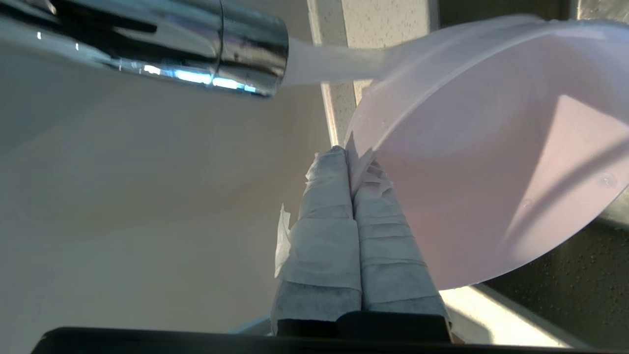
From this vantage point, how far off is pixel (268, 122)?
18.0 in
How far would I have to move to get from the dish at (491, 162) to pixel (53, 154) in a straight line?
16.9 in
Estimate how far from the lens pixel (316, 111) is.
19.5 in
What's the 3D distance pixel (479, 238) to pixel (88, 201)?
16.4 in
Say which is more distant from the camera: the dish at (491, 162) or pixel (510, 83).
The dish at (491, 162)
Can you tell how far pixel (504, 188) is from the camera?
7.4 in
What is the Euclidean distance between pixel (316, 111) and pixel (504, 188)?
13.6 in
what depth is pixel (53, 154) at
13.7 in
